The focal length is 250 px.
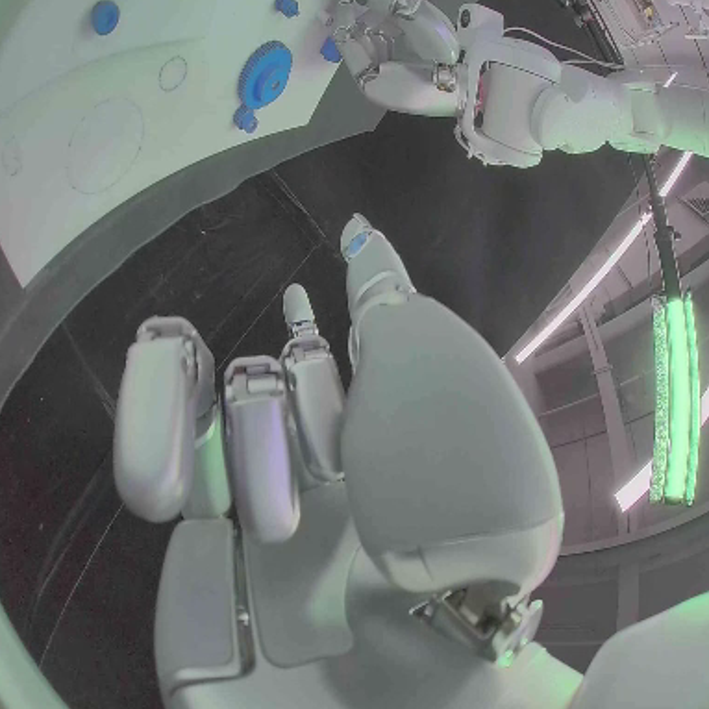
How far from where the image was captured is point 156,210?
18.6 cm

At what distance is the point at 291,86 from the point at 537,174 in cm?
102.6

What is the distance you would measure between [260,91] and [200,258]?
0.632 metres

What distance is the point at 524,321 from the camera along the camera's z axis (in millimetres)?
1075

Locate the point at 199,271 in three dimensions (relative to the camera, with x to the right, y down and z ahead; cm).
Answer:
(-47.4, -19.3, 66.2)

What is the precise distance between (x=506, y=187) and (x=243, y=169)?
97.0 cm

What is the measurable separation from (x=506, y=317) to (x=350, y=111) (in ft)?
3.410

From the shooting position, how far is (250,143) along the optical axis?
9.68 inches

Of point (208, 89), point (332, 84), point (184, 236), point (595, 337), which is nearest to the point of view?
point (208, 89)

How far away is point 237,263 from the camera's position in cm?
74.3

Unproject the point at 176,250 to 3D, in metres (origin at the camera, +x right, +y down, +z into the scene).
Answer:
(-0.531, -0.234, 0.612)

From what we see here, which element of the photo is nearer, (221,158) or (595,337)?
(221,158)

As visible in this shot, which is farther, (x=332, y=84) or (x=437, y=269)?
(x=437, y=269)

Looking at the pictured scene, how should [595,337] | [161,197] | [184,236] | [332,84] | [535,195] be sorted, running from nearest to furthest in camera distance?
[161,197] → [332,84] → [184,236] → [535,195] → [595,337]

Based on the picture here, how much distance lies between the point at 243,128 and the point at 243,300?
60.9 centimetres

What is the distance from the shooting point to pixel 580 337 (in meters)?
1.948

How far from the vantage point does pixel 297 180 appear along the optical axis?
0.864m

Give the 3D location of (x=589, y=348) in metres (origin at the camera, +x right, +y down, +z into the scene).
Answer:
(2.320, 0.005, 1.807)

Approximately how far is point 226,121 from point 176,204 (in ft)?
0.294

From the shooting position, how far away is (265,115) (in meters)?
0.224

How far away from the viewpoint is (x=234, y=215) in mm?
726

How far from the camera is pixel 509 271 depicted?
962 millimetres
